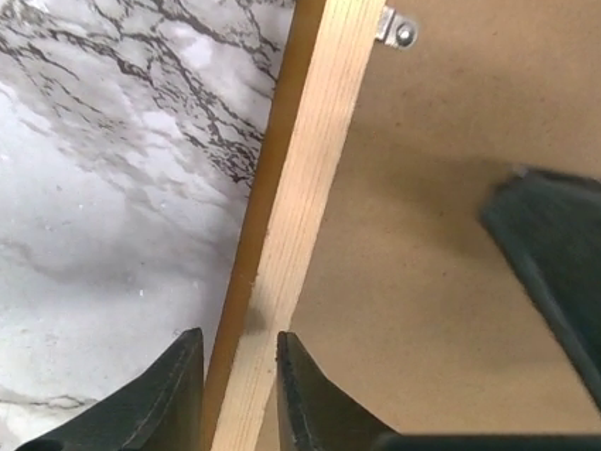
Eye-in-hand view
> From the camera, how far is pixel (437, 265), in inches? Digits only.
7.3
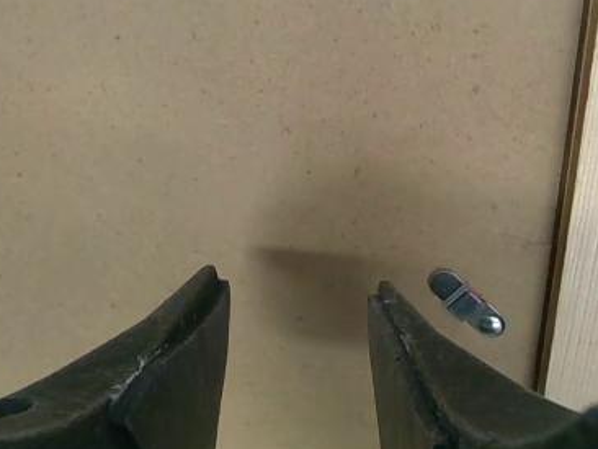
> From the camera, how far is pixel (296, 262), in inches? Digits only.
6.5
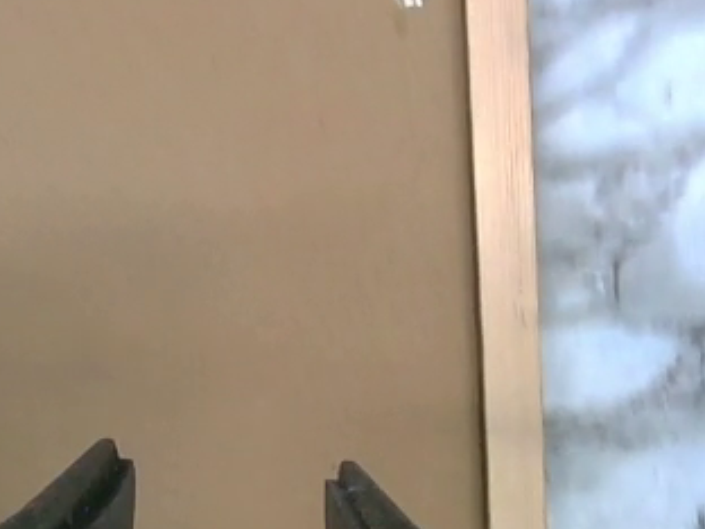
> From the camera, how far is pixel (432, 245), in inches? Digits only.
9.8
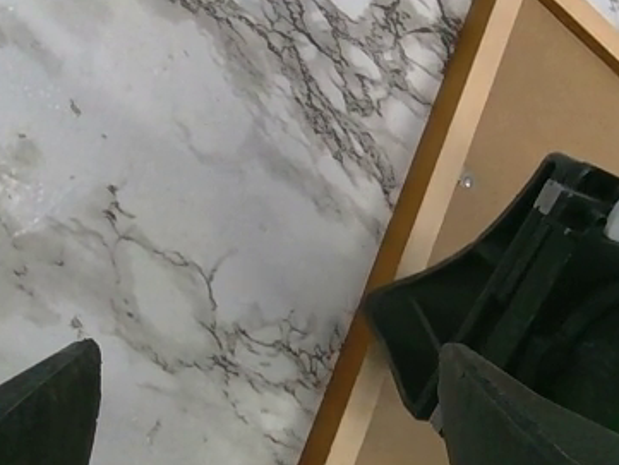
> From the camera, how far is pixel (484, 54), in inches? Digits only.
13.4
